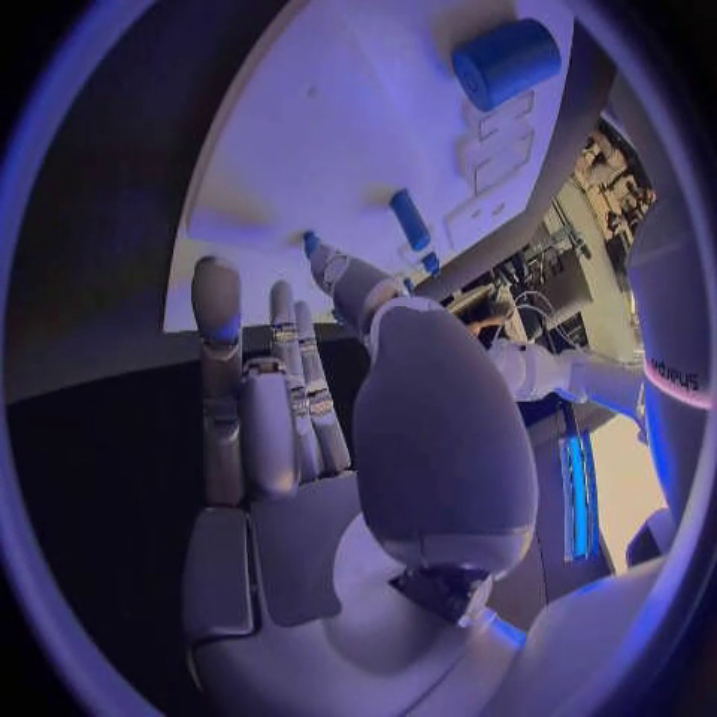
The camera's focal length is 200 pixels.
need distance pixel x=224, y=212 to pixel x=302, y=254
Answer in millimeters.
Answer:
About 76 millimeters.
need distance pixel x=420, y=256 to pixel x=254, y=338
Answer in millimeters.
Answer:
About 244 millimeters.
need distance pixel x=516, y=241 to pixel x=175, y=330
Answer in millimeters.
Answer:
About 730 millimeters.
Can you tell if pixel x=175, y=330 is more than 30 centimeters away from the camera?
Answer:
No.
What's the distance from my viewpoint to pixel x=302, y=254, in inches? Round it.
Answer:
About 6 inches.
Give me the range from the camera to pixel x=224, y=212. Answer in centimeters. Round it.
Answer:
About 9 centimeters.
